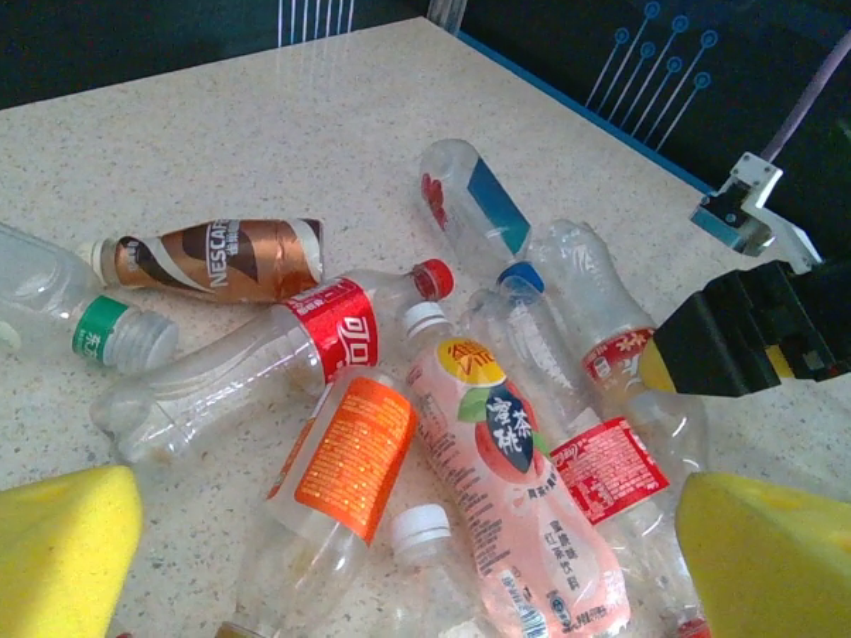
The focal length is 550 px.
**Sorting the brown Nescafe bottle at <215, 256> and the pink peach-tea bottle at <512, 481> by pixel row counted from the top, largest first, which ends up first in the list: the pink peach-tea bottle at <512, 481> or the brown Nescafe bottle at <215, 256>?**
The pink peach-tea bottle

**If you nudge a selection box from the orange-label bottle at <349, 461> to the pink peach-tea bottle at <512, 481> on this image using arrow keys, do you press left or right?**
Right

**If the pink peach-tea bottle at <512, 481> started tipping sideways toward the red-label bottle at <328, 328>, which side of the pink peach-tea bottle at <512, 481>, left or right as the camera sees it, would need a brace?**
Left

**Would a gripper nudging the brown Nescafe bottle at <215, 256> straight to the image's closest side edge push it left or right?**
Left

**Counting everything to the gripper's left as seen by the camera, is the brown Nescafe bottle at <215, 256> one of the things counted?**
Yes

